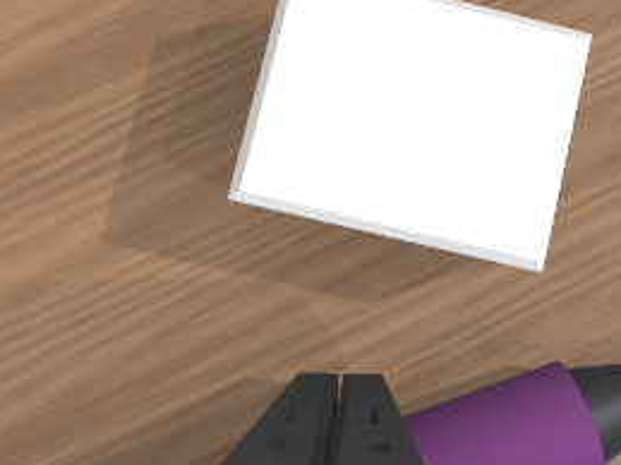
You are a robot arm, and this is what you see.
**Question:** Which lies at the greater depth: the spot at (478, 310) or the block seen at (411, 116)? Answer in a sentence.
**Answer:** The spot at (478, 310) is deeper.

**Question:** The spot at (87, 37) is how far from the camera? Answer in a sentence.
**Answer:** The camera is 130 millimetres from the spot at (87, 37).

**Question:** What is the direct line distance between the spot at (471, 408) and the block seen at (411, 116)? Answer in a sentence.
**Answer:** They're about 45 millimetres apart.

